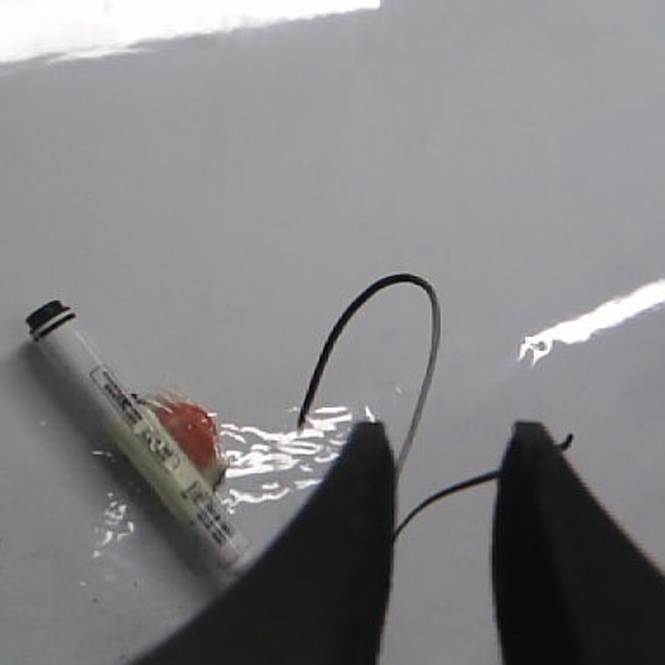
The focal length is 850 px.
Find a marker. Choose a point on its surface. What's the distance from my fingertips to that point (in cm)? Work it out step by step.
Where the fingertips would meet: pixel (448, 482), depth ≈ 11.6 cm
Marker: pixel (152, 451), depth ≈ 29.5 cm
Ahead = object depth - fingertip depth = 29.5 - 11.6 = 17.9 cm
Right of the fingertips ≈ -10.2 cm
Down from the fingertips ≈ 4.0 cm
Straight-line distance = √(ahead² + right² + down²) = √(17.9² + (-10.2)² + 4.0²) = 21.0 cm
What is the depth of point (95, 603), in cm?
28.8
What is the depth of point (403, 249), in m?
0.372
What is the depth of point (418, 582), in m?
0.346
